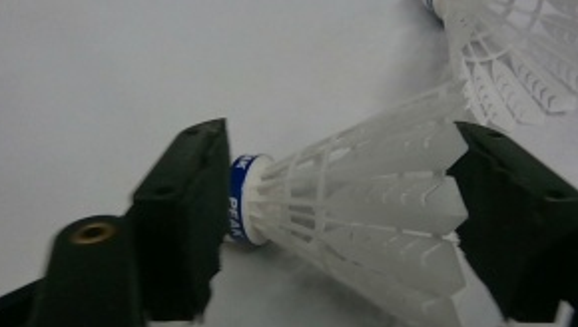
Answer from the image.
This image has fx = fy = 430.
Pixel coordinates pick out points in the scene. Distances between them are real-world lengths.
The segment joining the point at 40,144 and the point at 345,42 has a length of 12.7 cm.
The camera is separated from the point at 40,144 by 16.1 cm.
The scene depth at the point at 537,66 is 16.5 cm.
